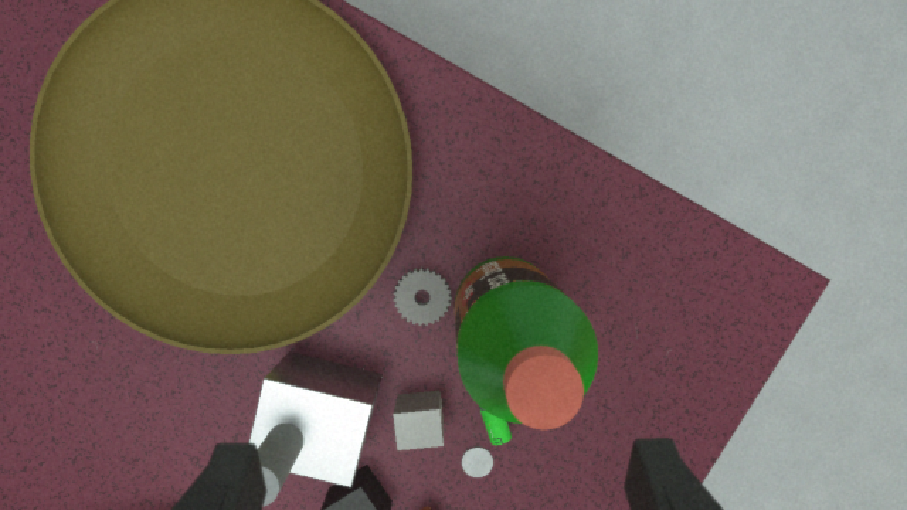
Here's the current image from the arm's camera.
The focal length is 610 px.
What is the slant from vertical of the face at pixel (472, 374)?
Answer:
32 degrees.
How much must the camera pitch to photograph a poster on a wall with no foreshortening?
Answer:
83 degrees.
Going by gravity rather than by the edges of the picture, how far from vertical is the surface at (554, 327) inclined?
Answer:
32 degrees.
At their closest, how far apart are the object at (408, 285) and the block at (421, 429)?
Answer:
4.7 cm.
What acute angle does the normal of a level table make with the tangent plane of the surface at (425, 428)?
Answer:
90 degrees.
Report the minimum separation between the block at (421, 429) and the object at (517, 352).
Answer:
3.7 cm.
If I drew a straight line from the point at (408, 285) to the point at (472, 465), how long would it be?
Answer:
13.0 cm.
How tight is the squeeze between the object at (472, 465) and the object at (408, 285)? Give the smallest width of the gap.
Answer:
9.0 cm.
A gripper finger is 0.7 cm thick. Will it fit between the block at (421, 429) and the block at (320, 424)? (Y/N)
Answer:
Y.
